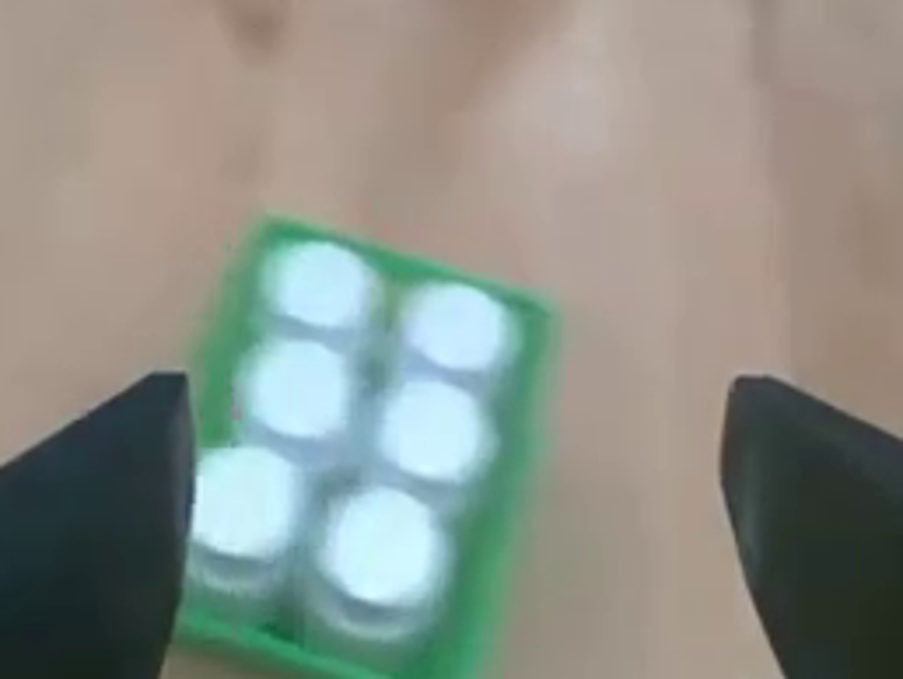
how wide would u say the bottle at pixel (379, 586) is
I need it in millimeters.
about 40 millimetres
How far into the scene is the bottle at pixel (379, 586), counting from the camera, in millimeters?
about 320 millimetres
